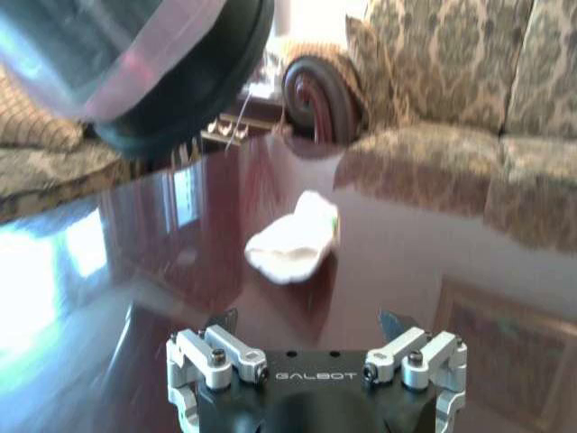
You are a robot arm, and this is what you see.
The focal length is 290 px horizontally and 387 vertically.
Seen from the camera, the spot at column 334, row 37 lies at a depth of 1968 millimetres.
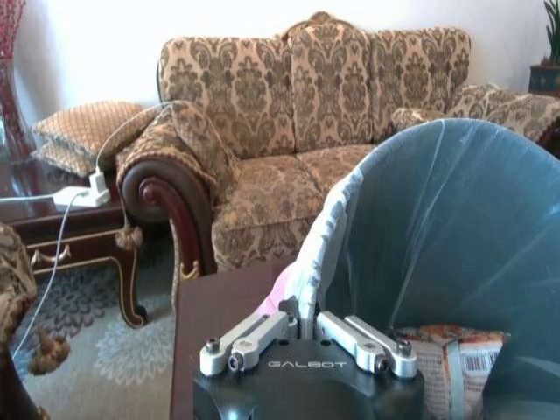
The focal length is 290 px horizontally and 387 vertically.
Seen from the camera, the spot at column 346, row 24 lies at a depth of 1862 millimetres.
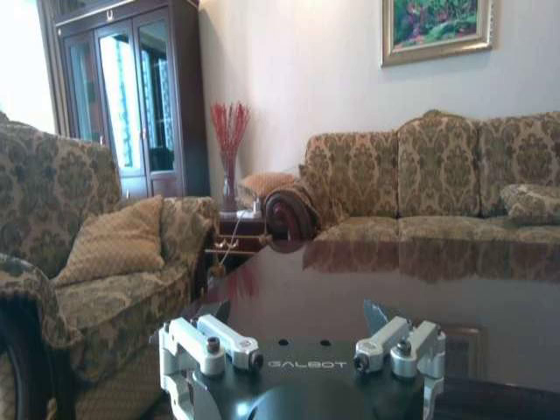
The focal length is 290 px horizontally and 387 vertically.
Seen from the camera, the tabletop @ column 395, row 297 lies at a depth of 758 millimetres.
